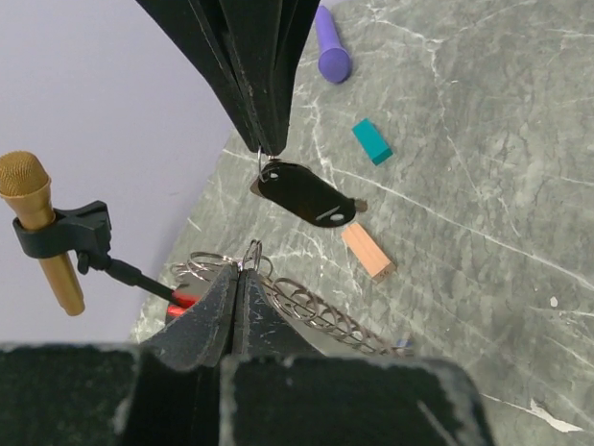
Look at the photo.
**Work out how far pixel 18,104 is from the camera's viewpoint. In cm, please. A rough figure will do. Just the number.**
54

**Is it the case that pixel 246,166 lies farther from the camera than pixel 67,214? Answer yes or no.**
yes

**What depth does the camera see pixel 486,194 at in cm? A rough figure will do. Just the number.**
42

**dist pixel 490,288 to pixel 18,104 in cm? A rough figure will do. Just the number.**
62

